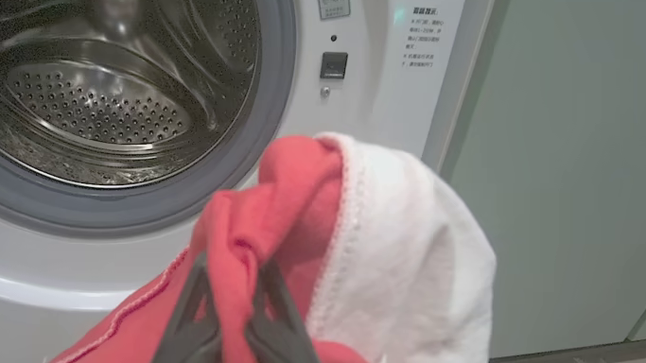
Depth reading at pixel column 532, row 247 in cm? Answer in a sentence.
It's 58.8 centimetres away.
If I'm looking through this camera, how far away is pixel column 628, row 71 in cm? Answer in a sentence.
It's roughly 49.5 centimetres from the lens.
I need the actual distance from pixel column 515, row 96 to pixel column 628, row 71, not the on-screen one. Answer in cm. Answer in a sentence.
I get 12.2 centimetres.
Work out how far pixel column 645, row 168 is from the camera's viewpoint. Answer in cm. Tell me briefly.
57.9 centimetres, roughly.
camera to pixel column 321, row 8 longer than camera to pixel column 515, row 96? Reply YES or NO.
NO.
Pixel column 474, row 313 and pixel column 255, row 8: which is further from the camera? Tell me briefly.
pixel column 255, row 8
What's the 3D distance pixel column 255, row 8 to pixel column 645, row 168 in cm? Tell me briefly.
48.1 centimetres
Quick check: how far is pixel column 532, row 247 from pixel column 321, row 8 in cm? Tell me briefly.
38.7 centimetres
